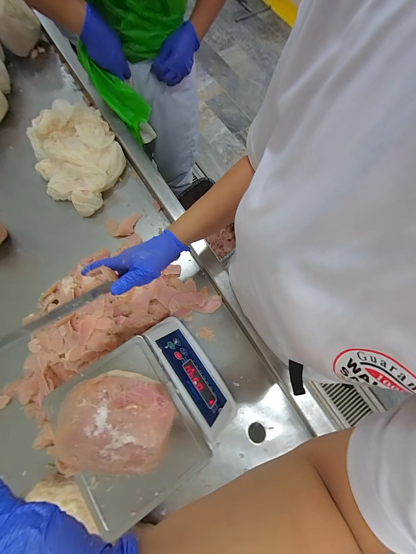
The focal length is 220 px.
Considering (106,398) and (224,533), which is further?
(106,398)

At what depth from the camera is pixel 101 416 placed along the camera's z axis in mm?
256

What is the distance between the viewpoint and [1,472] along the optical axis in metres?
0.42

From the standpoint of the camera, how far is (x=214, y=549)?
16.0 centimetres

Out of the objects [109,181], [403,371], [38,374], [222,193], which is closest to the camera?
[403,371]

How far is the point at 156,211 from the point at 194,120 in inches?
18.98

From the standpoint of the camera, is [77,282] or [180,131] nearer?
[77,282]

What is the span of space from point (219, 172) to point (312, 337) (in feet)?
5.39

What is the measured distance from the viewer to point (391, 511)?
0.17m

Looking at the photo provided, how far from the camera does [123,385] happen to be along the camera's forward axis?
0.27m

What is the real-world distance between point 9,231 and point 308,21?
71.1 cm

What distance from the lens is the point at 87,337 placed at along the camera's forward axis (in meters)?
0.43

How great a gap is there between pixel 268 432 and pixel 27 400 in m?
0.49

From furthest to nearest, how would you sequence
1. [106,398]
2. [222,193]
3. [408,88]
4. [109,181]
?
[109,181] > [222,193] > [106,398] > [408,88]

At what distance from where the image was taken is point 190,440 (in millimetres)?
321

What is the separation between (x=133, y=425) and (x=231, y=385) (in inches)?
10.46

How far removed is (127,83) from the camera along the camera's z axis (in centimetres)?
60.9

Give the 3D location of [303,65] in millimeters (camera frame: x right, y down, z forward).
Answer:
(77, -170, 180)

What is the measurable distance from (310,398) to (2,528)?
0.44m

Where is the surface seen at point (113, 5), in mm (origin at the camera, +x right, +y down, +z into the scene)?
(-212, -609, 500)

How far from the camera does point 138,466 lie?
0.25 meters

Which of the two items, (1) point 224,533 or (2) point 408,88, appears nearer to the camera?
(2) point 408,88

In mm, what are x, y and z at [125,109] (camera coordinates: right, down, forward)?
(-224, -457, 608)
